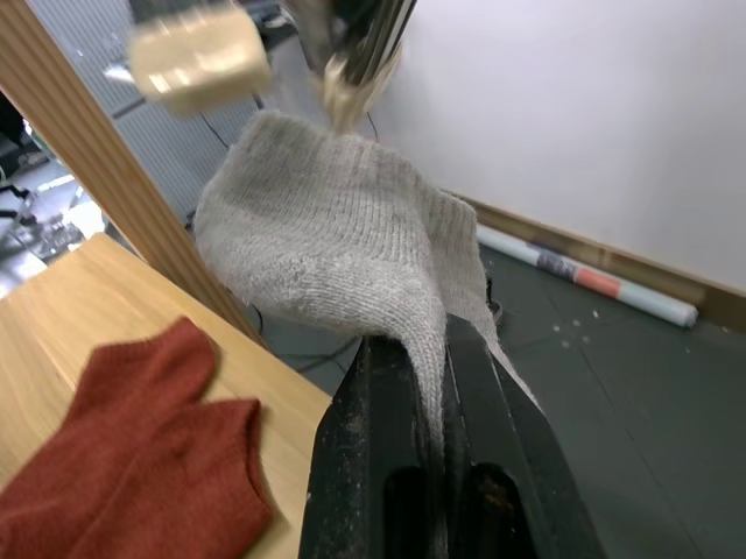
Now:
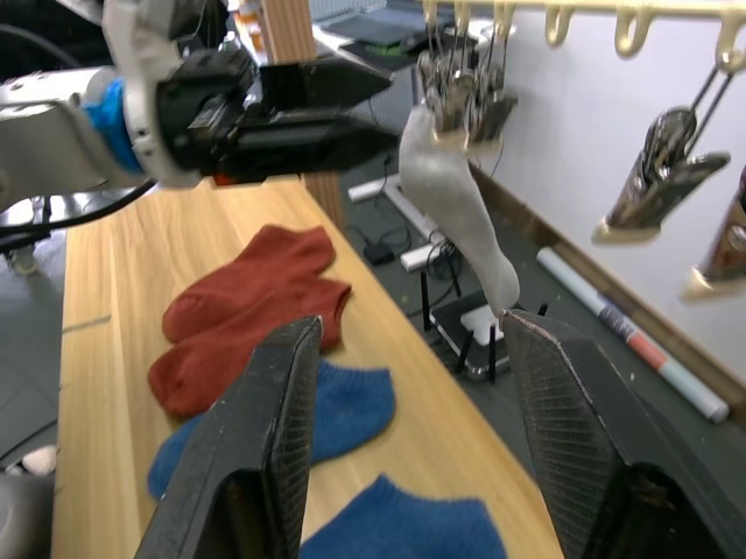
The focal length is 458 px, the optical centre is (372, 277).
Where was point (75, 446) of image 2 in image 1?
out of view
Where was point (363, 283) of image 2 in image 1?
[276, 384]
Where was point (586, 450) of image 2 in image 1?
on the gripper
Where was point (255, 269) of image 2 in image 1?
[98, 429]
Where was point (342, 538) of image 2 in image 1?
out of view
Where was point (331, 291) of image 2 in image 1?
[230, 422]
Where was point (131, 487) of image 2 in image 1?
out of view
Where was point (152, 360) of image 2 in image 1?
out of view
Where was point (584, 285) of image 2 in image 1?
[511, 240]
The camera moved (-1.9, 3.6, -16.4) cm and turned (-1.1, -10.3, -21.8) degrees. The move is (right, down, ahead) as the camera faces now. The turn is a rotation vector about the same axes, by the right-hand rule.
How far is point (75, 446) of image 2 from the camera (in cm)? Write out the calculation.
In image 1: out of view, so can't triangulate
Estimated depth ≈ 34.3 cm
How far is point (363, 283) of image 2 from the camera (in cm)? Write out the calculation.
In image 1: (276, 384)
Lens distortion: small
Without the rotation = (276, 384) rotated by (1.1, 10.3, 21.8) degrees = (328, 345)
Shift in y = 345 - 283 = 62 px
Pixels from centre = 345 - 277 = 68 px
Depth = (focal length · move down - pixels from centre · move ahead) / shift = (458 · 3.6 - 68 · (-16.4)) / 62 = (1648.8 - (-1115.2)) / 62 = 2764 / 62 = 44.6 cm
